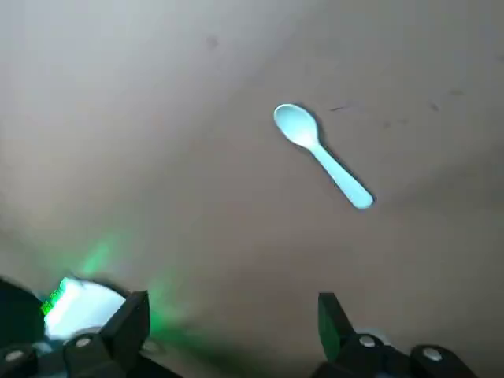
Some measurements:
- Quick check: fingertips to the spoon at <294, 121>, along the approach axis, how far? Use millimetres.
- 166 mm
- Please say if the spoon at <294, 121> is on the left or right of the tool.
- right
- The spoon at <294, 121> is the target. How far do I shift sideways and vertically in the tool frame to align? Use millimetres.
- right: 50 mm; up: 106 mm
